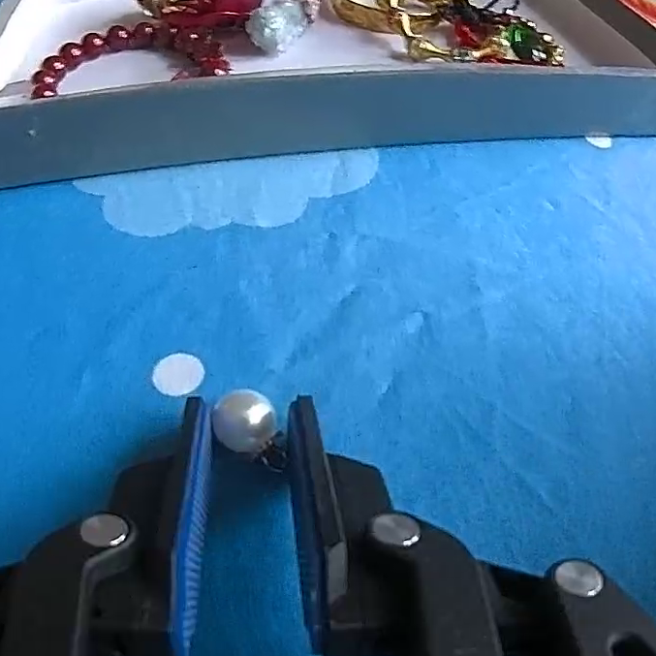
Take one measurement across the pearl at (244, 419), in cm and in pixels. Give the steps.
True size ~ 1.4 cm
Edge pixels: (244, 389), (244, 453)
Apparent size = 453 - 389 = 64 px
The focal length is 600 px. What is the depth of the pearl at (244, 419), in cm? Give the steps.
Depth = focal length * true size / apparent size = 600 * 1.4 / 64 = 13.1 cm
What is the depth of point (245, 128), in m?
0.185
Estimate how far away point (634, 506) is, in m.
0.112
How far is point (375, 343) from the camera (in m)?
0.147
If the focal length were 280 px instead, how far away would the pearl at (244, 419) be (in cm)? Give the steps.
Depth = focal length * true size / apparent size = 280 * 1.4 / 64 = 6.1 cm
